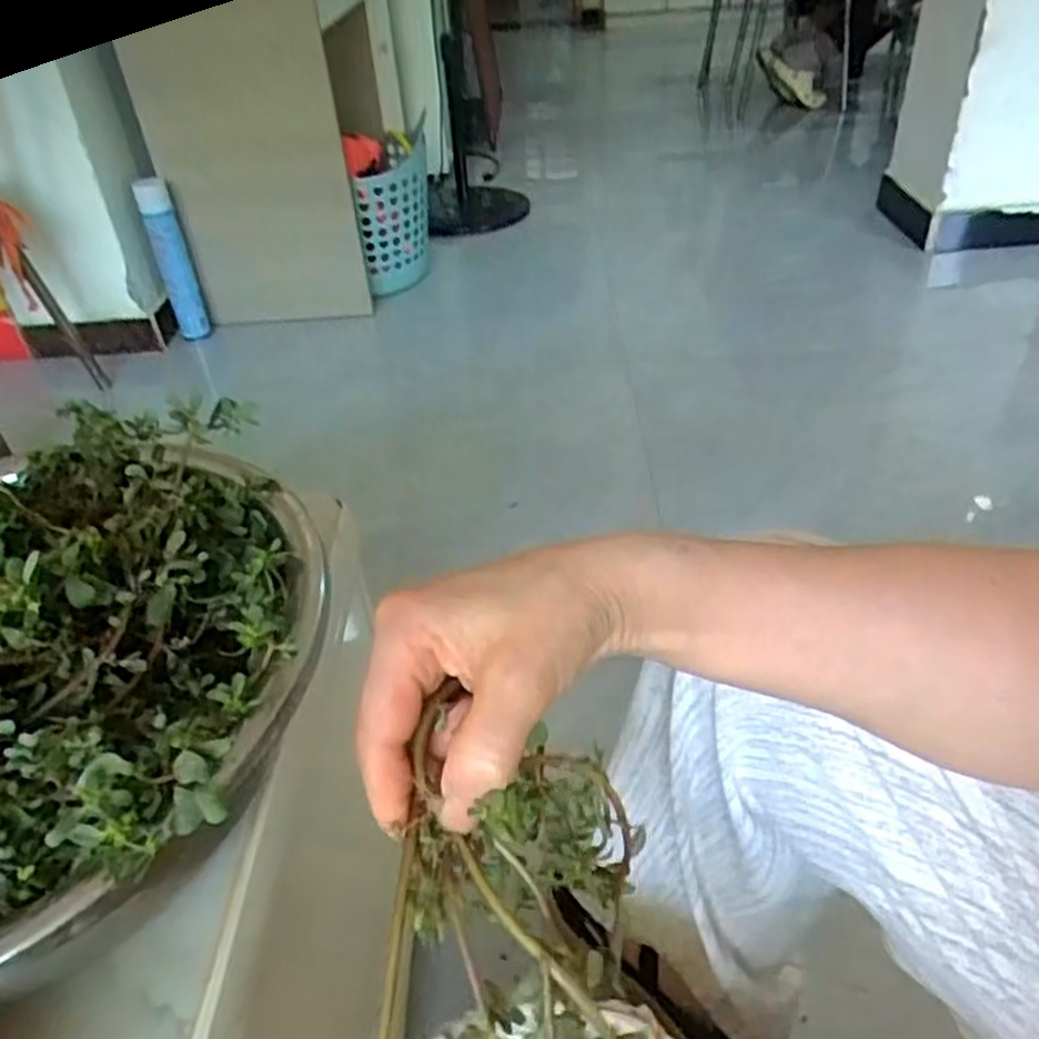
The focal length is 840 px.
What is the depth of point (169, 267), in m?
1.730
